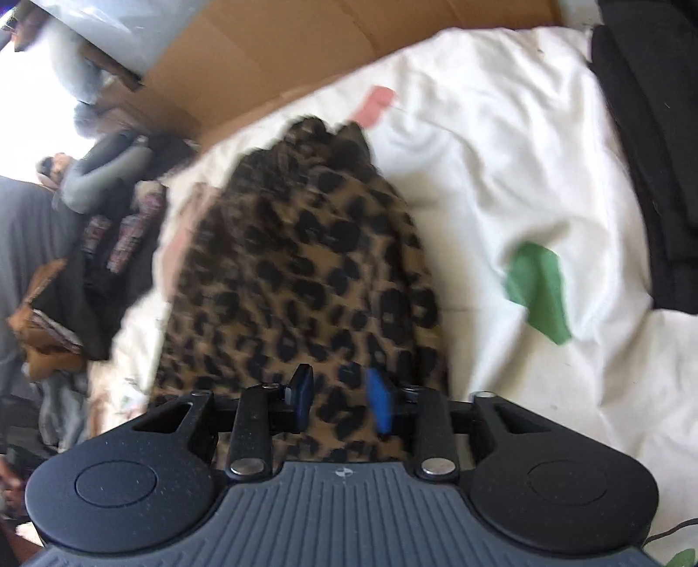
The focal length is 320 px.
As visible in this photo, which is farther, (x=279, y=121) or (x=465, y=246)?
(x=279, y=121)

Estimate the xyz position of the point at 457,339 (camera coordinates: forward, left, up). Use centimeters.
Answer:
(15.3, -5.6, -2.2)

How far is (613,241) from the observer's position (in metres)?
0.108

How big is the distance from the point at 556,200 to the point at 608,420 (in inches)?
4.50

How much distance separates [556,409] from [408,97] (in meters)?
0.261

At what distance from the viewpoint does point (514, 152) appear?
0.167 m

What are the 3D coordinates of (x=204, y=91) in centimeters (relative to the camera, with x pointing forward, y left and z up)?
(50.8, 28.1, 40.7)

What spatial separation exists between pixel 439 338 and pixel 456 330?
0.011 m

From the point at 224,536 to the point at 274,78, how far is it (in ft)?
1.852

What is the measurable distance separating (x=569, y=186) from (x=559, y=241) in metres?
0.039

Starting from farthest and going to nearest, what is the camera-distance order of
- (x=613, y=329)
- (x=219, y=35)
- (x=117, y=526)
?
1. (x=219, y=35)
2. (x=613, y=329)
3. (x=117, y=526)

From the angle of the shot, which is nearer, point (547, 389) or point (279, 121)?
point (547, 389)

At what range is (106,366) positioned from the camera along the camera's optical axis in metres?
0.441

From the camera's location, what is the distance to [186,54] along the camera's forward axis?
0.406 meters

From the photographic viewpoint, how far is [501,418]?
0.073 m

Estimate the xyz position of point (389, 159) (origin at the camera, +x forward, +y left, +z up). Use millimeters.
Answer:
(228, -34, 103)

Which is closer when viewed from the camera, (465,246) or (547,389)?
(547,389)

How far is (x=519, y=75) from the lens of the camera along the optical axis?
0.174m

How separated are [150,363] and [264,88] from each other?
46.9 cm

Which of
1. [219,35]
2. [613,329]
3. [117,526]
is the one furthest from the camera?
[219,35]

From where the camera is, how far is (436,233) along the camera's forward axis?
18.1 cm

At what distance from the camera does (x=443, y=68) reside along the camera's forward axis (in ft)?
0.732

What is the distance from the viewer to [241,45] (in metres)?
0.370
